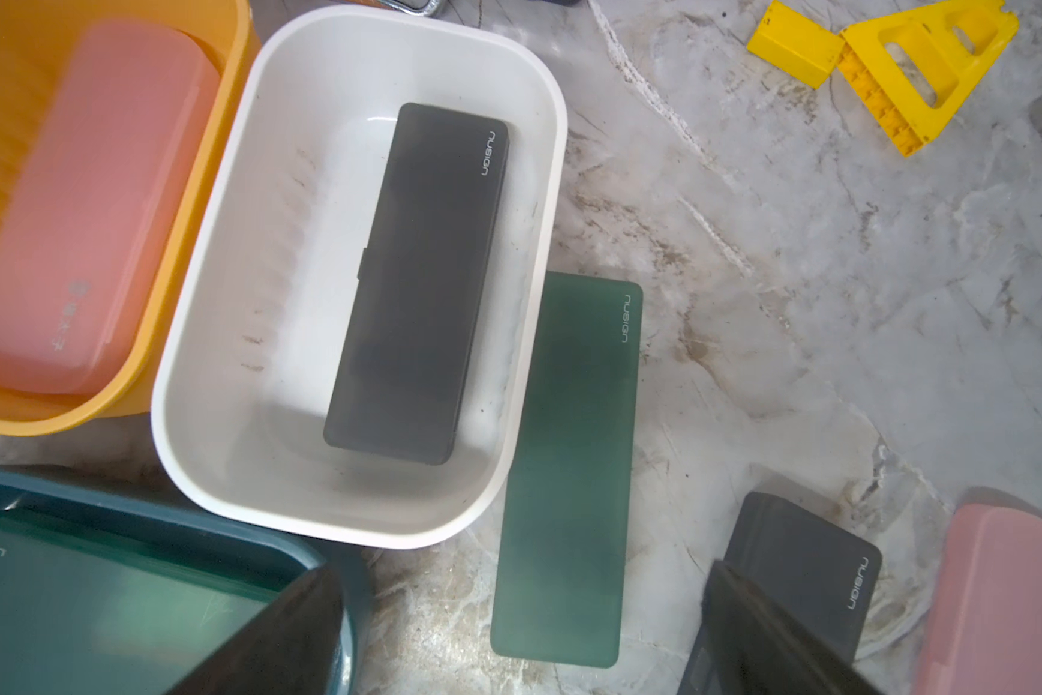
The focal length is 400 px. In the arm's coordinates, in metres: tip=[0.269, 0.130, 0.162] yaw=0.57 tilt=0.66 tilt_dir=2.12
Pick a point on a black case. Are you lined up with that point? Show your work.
Black case: pixel (395, 406)
Going straight down, the gripper lands at: (523, 506)
Gap right in the picture ≈ -0.070 m
Gap up in the picture ≈ 0.048 m
Picture right, in the arm's axes = (cos(yaw), sin(yaw)) = (cos(0.57), sin(0.57)) = (0.842, 0.540)
Picture up, in the arm's axes = (-sin(yaw), cos(yaw)) = (-0.540, 0.842)
Move = gap right × picture right + gap up × picture up = -0.070 × (0.842, 0.540) + 0.048 × (-0.540, 0.842) = (-0.085, 0.003) m
Target = tip + move = (0.269, 0.130) + (-0.085, 0.003) = (0.184, 0.133) m
Distance to move = √((-0.085)² + 0.003²) = 0.085 m
Lined up (within 0.02 m)? 0.085 ≥ 0.02, so no
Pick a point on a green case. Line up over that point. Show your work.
Green case: pixel (567, 491)
Going straight down, the gripper lands at: (523, 506)
Gap right in the picture ≈ 0.024 m
Gap up in the picture ≈ 0.007 m
Picture right, in the arm's axes = (cos(yaw), sin(yaw)) = (cos(0.57), sin(0.57)) = (0.842, 0.540)
Picture up, in the arm's axes = (-sin(yaw), cos(yaw)) = (-0.540, 0.842)
Move = gap right × picture right + gap up × picture up = 0.024 × (0.842, 0.540) + 0.007 × (-0.540, 0.842) = (0.016, 0.019) m
Target = tip + move = (0.269, 0.130) + (0.016, 0.019) = (0.285, 0.149) m
Distance to move = √(0.016² + 0.019²) = 0.025 m
Lined up already (within 0.02 m)? 0.025 ≥ 0.02, so no
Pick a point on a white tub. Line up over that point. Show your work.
White tub: pixel (247, 373)
Going straight down, the gripper lands at: (523, 506)
Gap right in the picture ≈ -0.155 m
Gap up in the picture ≈ 0.065 m
Picture right, in the arm's axes = (cos(yaw), sin(yaw)) = (cos(0.57), sin(0.57)) = (0.842, 0.540)
Picture up, in the arm's axes = (-sin(yaw), cos(yaw)) = (-0.540, 0.842)
Move = gap right × picture right + gap up × picture up = -0.155 × (0.842, 0.540) + 0.065 × (-0.540, 0.842) = (-0.166, -0.029) m
Target = tip + move = (0.269, 0.130) + (-0.166, -0.029) = (0.103, 0.101) m
Distance to move = √((-0.166)² + (-0.029)²) = 0.169 m
Lined up already (within 0.02 m)? 0.169 ≥ 0.02, so no
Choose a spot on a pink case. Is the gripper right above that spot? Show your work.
Pink case: pixel (59, 298)
Going straight down, the gripper lands at: (523, 506)
Gap right in the picture ≈ -0.256 m
Gap up in the picture ≈ 0.101 m
Picture right, in the arm's axes = (cos(yaw), sin(yaw)) = (cos(0.57), sin(0.57)) = (0.842, 0.540)
Picture up, in the arm's axes = (-sin(yaw), cos(yaw)) = (-0.540, 0.842)
Move = gap right × picture right + gap up × picture up = -0.256 × (0.842, 0.540) + 0.101 × (-0.540, 0.842) = (-0.270, -0.053) m
Target = tip + move = (0.269, 0.130) + (-0.270, -0.053) = (-0.001, 0.077) m
Distance to move = √((-0.270)² + (-0.053)²) = 0.275 m
Lined up (within 0.02 m)? 0.275 ≥ 0.02, so no
